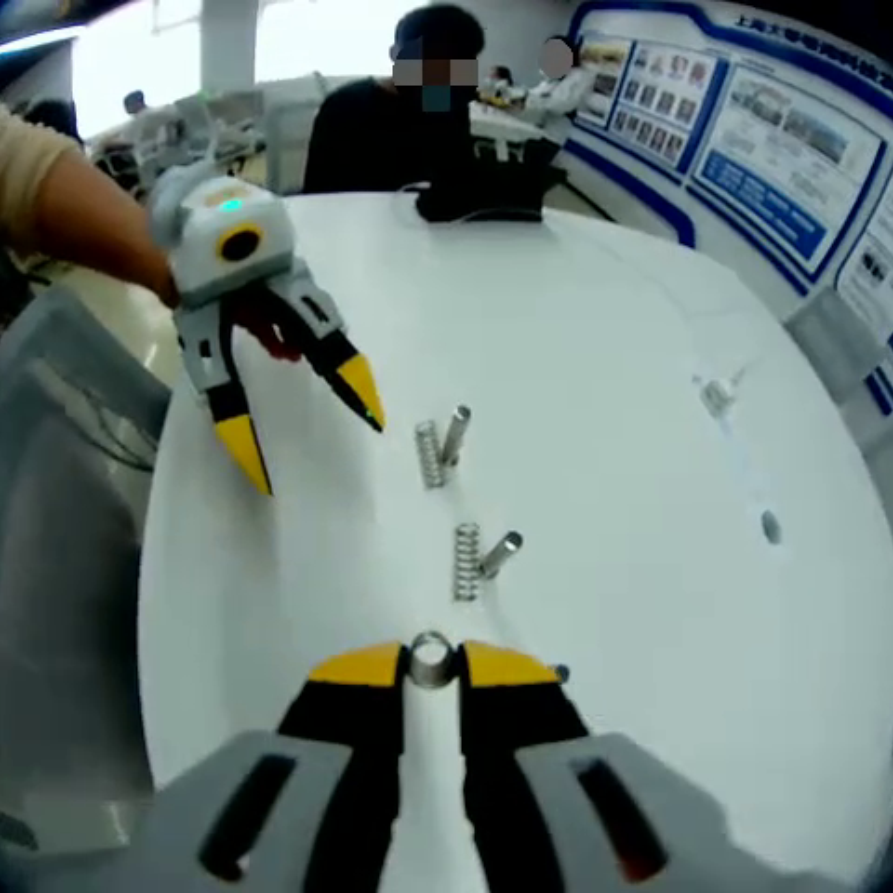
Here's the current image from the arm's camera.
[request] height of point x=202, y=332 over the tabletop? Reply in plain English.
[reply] Relative to the tabletop, the height of point x=202, y=332 is 11.0 centimeters.
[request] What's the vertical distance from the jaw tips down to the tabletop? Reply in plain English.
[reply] The fingertips are 11.6 centimeters off the tabletop.
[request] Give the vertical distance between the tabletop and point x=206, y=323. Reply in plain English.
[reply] Measured up from the tabletop, point x=206, y=323 is at 11.2 centimeters.
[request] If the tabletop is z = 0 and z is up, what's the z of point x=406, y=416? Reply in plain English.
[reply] Measured up from the tabletop, point x=406, y=416 is at 0.0 centimeters.
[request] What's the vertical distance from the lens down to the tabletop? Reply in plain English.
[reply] The lens's height over the tabletop is 25.3 centimeters.
